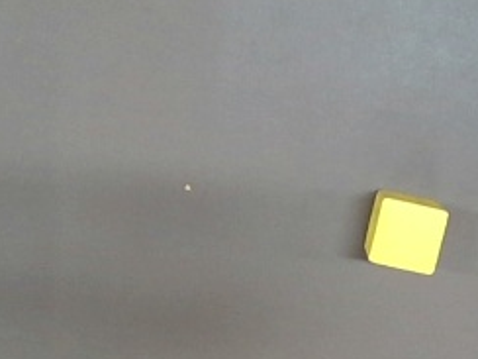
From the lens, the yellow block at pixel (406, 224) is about 55 centimetres away.
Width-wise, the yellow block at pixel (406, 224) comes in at 5 centimetres.
